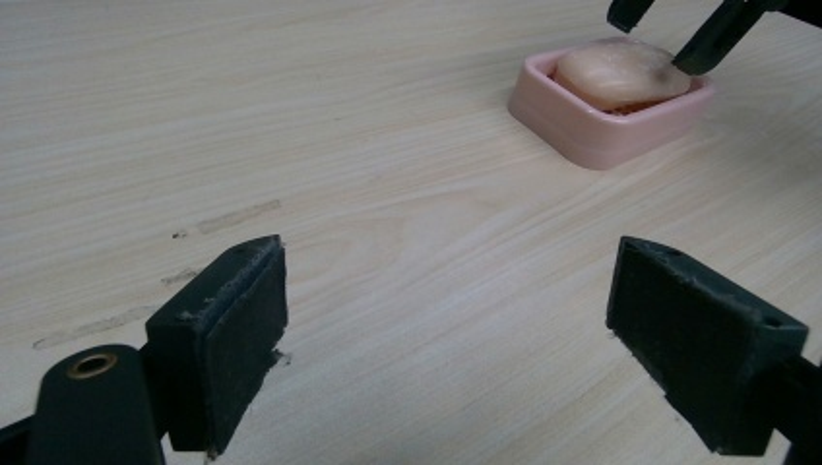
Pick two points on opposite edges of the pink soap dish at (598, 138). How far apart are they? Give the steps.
Real span: about 12.3 cm
Opposite edges: (512, 94), (685, 131)
Apparent span = sqrt((685 - 512)^2 + (131 - 94)^2) = 177 px
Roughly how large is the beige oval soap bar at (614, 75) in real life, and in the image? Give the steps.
Real span: about 8.2 cm
Opposite edges: (555, 75), (685, 75)
Apparent span = 685 - 555 = 130 px
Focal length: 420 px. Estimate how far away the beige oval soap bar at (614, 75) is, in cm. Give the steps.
Distance from the camera = focal length * real span / apparent span = 420 * 8.2 / 130 = 26.5 cm
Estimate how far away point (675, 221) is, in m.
0.238
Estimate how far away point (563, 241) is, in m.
0.219
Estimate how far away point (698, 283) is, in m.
0.074
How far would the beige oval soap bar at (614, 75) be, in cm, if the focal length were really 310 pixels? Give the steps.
Distance from the camera = focal length * real span / apparent span = 310 * 8.2 / 130 = 19.6 cm
